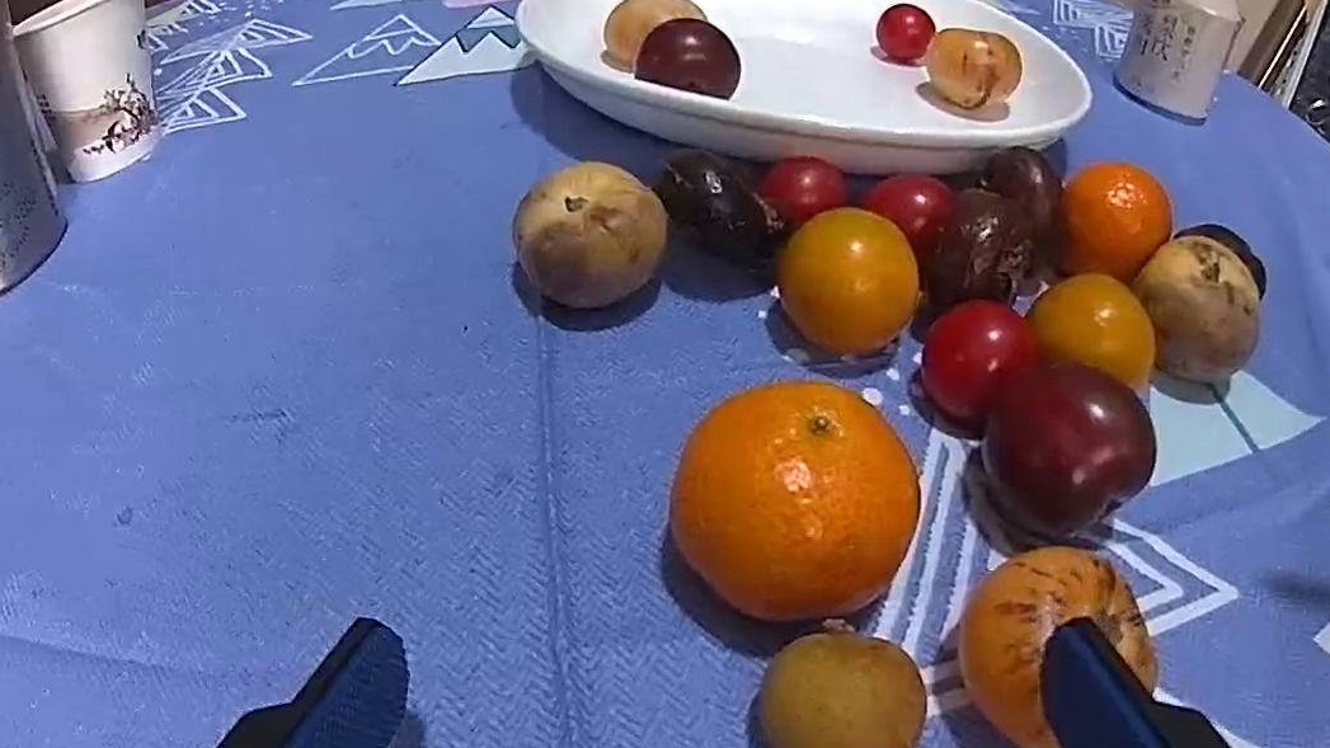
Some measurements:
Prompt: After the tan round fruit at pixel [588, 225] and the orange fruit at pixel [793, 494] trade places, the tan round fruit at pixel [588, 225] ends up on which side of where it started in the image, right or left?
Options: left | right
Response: right

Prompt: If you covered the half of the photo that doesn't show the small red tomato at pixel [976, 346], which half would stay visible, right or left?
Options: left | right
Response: right

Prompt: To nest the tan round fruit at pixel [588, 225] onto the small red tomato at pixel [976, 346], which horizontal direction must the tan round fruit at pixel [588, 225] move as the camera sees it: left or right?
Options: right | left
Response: right

